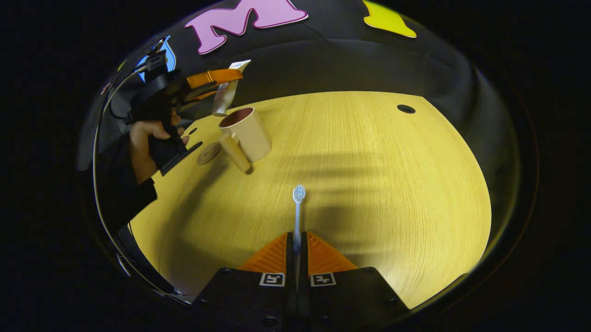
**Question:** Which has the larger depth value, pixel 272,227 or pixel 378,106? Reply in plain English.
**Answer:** Measured from the camera, the farther of pixel 272,227 and pixel 378,106 is pixel 378,106.

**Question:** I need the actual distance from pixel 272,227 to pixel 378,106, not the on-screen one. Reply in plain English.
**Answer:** As the crow flies, pixel 272,227 to pixel 378,106 is 41.5 cm.

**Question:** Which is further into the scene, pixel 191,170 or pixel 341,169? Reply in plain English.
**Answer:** Between pixel 191,170 and pixel 341,169, the greater distance from the camera belongs to pixel 191,170.

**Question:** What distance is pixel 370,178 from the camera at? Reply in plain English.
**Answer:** The z-distance from the camera to pixel 370,178 is 21.2 cm.

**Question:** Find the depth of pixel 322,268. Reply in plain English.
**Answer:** From where the picture was taken, pixel 322,268 is about 7.6 cm away.

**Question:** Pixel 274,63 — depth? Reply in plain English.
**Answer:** Pixel 274,63 has a depth from the camera of 33.4 cm.

